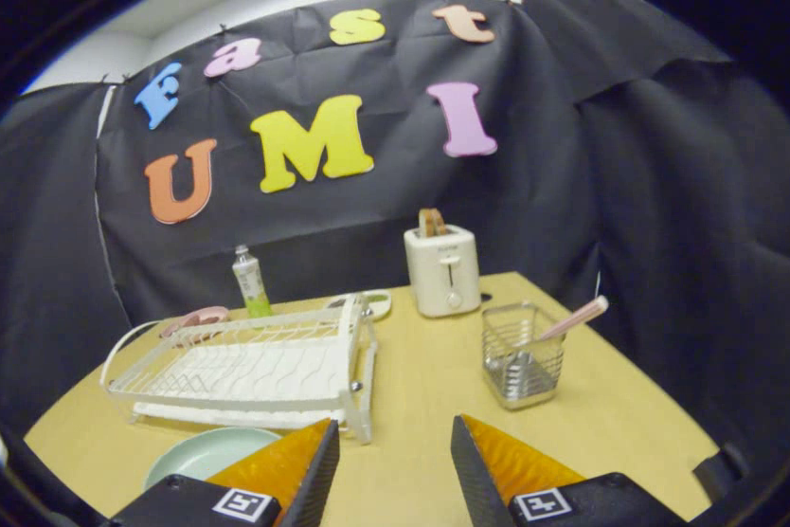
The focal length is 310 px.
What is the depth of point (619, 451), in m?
0.204
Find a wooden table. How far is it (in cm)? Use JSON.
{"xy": [401, 523], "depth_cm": 18.3}
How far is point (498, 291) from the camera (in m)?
0.729
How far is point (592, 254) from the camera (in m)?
0.895
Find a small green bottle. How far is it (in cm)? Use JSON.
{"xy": [250, 282], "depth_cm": 63.4}
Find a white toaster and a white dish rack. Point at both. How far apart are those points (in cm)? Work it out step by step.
White toaster: pixel (442, 267), depth: about 55.3 cm
White dish rack: pixel (249, 372), depth: about 44.6 cm
Gap across the image: about 38.3 cm
Depth gap = 55.3 - 44.6 = 10.7 cm
Distance = sqrt(gap across the image^2 + depth gap^2) = sqrt(38.3^2 + 10.7^2) = 39.8 cm
